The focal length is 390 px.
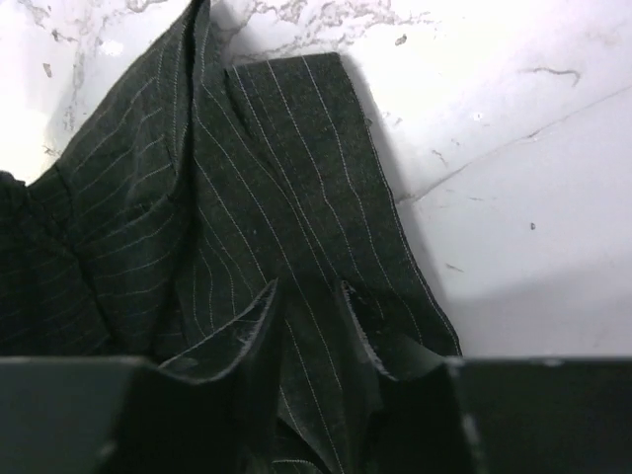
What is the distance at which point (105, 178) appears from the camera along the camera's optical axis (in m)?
0.196

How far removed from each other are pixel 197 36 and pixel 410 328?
0.138m

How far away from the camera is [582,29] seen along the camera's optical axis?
95 mm

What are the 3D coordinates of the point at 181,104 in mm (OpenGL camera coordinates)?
(-53, 54, -154)

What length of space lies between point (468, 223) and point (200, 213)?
0.106 metres

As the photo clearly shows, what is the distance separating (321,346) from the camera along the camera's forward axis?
0.490ft

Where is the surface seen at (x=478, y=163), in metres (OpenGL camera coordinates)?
(0.049, 0.022, -0.116)

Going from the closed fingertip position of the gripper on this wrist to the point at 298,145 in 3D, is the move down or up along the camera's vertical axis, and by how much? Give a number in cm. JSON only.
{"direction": "up", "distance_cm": 5.4}

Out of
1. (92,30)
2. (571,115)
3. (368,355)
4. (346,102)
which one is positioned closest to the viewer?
(368,355)

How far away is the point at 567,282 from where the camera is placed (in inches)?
4.33

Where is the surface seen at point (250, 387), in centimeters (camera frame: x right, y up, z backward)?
(-1.2, -2.9, -7.4)

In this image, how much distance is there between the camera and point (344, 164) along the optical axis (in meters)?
0.133

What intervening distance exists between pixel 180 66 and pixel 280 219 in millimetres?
74

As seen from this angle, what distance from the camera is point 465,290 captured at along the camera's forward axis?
0.417 ft

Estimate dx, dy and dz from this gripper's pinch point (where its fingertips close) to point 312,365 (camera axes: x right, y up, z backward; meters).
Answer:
(0.001, -0.029, -0.002)

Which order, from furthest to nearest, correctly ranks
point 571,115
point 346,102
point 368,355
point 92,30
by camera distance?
point 92,30
point 346,102
point 571,115
point 368,355

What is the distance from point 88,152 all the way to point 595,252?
21.9 centimetres

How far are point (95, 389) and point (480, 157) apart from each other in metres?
0.113

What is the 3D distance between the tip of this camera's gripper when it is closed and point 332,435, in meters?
0.057

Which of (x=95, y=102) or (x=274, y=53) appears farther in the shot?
(x=95, y=102)

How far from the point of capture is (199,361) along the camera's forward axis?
0.249 feet

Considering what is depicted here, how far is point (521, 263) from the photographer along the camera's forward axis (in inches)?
4.54

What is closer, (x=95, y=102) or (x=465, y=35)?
(x=465, y=35)

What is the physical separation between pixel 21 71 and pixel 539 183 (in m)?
0.321

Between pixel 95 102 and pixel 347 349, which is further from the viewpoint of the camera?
pixel 95 102

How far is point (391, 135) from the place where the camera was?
0.128 metres

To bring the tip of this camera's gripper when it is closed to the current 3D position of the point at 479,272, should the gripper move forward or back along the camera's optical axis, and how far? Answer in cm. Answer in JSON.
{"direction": "back", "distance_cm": 2.6}
